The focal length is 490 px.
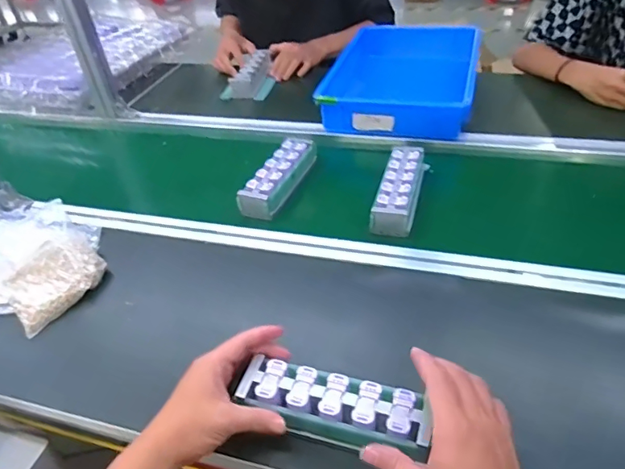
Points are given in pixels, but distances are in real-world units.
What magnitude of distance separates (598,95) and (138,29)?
1230mm

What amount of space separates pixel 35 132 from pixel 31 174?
0.360ft

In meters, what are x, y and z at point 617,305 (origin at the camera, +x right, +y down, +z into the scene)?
(0.374, 0.087, 0.600)

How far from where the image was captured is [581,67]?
3.432 ft

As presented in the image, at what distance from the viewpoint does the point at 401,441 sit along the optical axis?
438 mm

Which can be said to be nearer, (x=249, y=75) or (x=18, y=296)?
(x=18, y=296)

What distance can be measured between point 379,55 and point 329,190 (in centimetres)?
37.3

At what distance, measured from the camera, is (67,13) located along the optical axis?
1.001 metres

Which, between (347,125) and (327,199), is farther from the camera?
(327,199)

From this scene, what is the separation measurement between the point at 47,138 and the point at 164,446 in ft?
3.303

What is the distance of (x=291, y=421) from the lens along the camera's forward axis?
47.5cm

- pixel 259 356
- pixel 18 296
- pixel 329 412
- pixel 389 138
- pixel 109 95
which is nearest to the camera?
pixel 329 412

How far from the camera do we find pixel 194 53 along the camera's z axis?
1.464 metres

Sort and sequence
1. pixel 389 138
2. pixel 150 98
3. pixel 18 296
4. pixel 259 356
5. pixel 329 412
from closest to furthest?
pixel 329 412 < pixel 259 356 < pixel 18 296 < pixel 389 138 < pixel 150 98

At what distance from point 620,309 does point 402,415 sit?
33.6 cm

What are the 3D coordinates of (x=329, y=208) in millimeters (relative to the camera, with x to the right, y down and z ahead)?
(42, -63, 1181)

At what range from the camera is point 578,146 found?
0.954m

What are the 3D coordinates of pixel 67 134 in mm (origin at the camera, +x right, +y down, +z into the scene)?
(-594, -243, 1182)

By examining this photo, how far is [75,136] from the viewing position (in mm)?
1174

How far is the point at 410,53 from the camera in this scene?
1205 millimetres

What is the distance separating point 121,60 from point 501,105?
37.65 inches

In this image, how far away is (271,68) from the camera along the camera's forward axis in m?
1.236

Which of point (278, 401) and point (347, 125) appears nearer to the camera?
point (278, 401)
